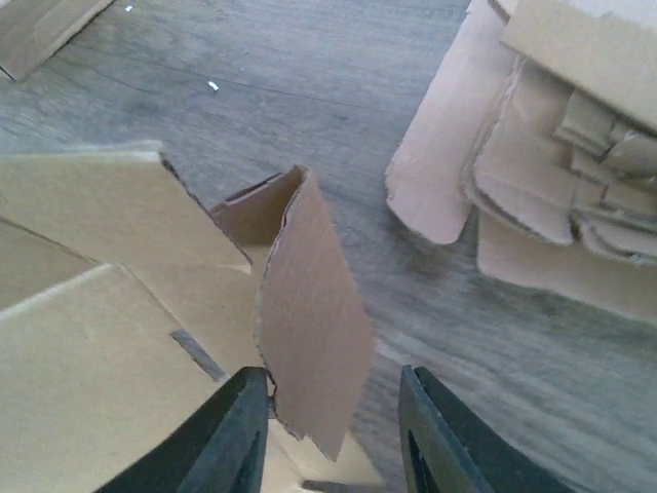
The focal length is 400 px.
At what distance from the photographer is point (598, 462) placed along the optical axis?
0.176 metres

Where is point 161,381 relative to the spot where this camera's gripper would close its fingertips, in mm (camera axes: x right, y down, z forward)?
(-51, 6, 25)

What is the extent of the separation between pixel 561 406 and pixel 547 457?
0.024 m

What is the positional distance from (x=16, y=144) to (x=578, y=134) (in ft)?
1.388

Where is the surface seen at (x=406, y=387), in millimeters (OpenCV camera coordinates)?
(17, 31, 87)

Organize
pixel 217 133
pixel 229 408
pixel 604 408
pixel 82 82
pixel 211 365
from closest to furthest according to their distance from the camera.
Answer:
pixel 229 408 < pixel 211 365 < pixel 604 408 < pixel 217 133 < pixel 82 82

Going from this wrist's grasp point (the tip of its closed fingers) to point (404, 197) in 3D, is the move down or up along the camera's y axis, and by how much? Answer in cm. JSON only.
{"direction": "up", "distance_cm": 6.4}

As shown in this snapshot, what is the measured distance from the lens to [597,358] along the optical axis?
0.642 ft

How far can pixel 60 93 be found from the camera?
36.8 cm

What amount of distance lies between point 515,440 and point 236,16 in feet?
1.350

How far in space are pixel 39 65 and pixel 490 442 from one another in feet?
1.647

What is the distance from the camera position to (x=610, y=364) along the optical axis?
19.4 centimetres

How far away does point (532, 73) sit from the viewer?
27.4cm

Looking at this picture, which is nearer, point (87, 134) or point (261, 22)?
point (87, 134)

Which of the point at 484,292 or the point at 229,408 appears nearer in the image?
the point at 229,408

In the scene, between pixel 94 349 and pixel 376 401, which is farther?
pixel 376 401

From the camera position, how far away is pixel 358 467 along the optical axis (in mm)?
182

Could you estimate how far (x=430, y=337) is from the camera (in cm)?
21.3

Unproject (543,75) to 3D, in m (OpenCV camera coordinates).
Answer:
(0.149, -0.117, 0.272)

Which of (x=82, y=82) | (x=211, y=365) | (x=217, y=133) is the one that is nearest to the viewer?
(x=211, y=365)

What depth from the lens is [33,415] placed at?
11.3 centimetres

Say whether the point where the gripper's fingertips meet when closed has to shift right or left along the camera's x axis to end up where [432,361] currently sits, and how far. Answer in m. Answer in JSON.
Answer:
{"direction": "right", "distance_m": 0.053}

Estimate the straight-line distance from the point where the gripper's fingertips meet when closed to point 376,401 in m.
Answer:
0.118

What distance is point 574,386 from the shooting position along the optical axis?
19.2cm

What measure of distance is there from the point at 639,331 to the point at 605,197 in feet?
0.245

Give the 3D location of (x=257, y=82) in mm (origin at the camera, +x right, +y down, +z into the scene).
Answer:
(-58, -137, 333)

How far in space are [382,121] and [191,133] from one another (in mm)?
150
